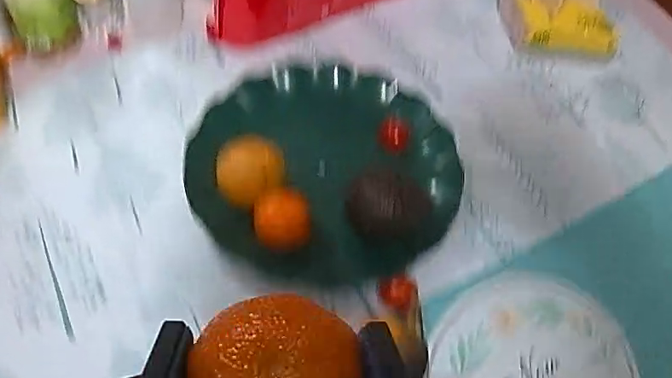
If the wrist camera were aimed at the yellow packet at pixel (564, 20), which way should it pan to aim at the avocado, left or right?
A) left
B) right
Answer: A)
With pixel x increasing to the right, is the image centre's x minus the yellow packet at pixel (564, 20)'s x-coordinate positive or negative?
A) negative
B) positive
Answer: A)
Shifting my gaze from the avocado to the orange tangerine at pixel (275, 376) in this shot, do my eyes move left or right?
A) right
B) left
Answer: B)
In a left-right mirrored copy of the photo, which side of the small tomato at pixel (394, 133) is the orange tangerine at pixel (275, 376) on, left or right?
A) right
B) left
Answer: A)
